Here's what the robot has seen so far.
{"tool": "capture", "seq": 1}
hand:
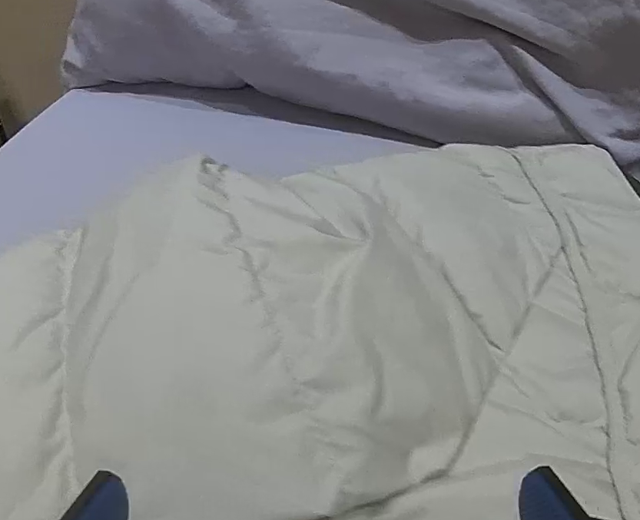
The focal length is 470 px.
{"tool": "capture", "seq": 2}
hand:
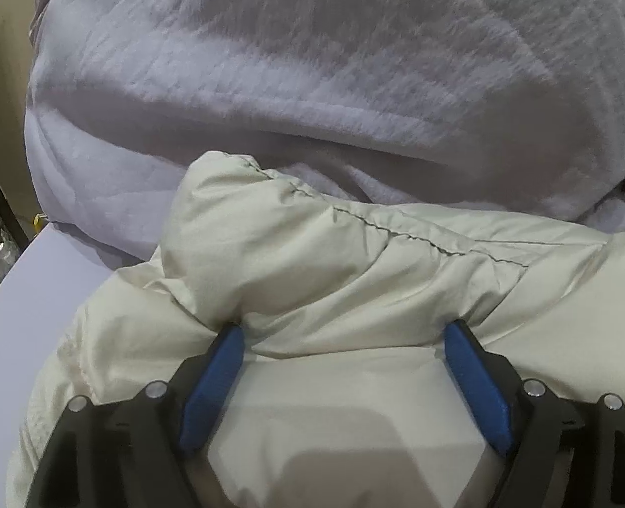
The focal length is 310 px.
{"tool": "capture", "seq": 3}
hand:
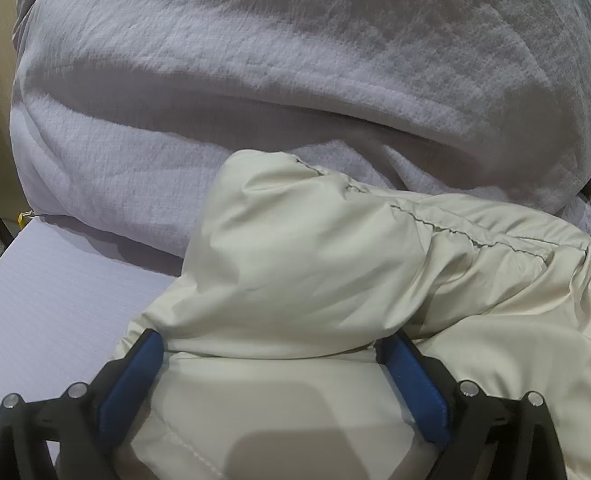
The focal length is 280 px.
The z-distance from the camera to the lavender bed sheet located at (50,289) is 12.9 cm.
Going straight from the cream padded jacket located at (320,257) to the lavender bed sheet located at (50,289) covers 17.9 cm.
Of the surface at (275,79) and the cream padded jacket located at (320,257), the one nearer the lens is the cream padded jacket located at (320,257).
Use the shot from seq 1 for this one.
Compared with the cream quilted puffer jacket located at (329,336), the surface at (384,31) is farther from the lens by 15.3 cm.
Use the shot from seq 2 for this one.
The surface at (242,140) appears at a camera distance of 15.0 cm.
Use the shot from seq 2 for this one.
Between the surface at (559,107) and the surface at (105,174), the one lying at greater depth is the surface at (105,174).
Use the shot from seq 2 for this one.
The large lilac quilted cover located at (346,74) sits 12.0 cm from the camera.
